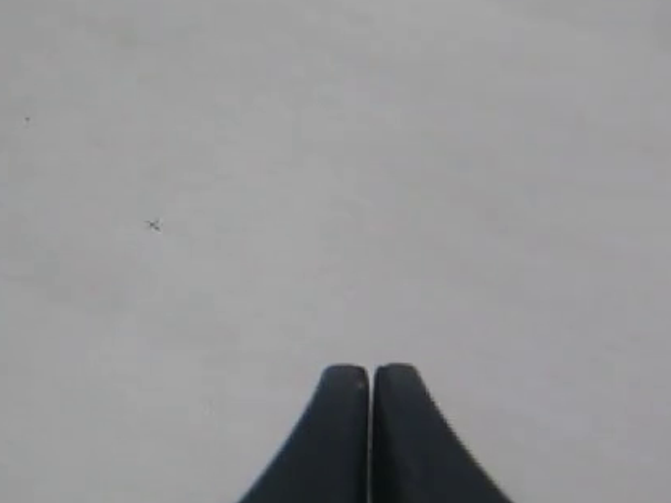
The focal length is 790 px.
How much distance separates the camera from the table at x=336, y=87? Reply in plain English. From where the picture was taken, the table at x=336, y=87 is about 0.476 m away.
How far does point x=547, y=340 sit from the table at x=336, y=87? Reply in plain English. The distance separating the table at x=336, y=87 and point x=547, y=340 is roughly 0.194 m.
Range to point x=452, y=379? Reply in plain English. Seen from the camera, point x=452, y=379 lies at a depth of 0.397 m.
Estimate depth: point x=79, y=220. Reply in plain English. From the viewpoint of this photo, point x=79, y=220 is 0.446 m away.
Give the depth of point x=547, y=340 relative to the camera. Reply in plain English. The image puts point x=547, y=340 at a depth of 0.403 m.
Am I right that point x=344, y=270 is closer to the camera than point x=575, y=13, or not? Yes
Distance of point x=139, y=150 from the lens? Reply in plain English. Along the camera's viewing axis, point x=139, y=150 is 0.463 m out.
